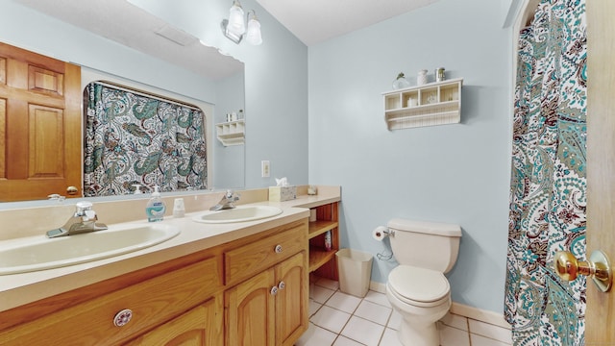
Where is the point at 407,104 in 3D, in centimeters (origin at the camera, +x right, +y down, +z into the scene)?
(79, -54, 174)

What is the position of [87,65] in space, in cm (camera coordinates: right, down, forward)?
(-97, -47, 97)

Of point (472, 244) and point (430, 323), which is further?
point (472, 244)

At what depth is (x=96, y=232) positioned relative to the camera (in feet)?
2.77

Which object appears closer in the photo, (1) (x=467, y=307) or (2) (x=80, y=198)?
(2) (x=80, y=198)

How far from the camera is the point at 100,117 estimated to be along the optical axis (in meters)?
1.01

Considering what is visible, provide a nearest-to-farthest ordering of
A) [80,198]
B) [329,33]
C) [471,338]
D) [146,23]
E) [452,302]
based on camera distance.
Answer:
[80,198]
[146,23]
[471,338]
[452,302]
[329,33]

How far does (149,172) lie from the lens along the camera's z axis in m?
1.17

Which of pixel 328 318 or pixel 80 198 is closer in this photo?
pixel 80 198

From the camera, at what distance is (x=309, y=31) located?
204 centimetres

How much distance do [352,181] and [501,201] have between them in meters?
1.06

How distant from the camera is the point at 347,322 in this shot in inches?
61.1

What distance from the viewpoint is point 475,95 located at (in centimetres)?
155

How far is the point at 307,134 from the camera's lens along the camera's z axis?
89.7 inches

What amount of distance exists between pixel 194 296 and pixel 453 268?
1.72m

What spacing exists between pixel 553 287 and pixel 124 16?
209cm

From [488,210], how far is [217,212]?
1786mm

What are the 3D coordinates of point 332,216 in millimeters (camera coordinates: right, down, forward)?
(241, 414, 2096)

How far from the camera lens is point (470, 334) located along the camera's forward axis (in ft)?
4.68

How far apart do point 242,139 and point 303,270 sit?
100cm

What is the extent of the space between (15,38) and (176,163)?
72 centimetres

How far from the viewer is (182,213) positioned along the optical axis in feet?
3.73

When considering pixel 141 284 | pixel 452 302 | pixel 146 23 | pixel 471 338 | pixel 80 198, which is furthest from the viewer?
pixel 452 302
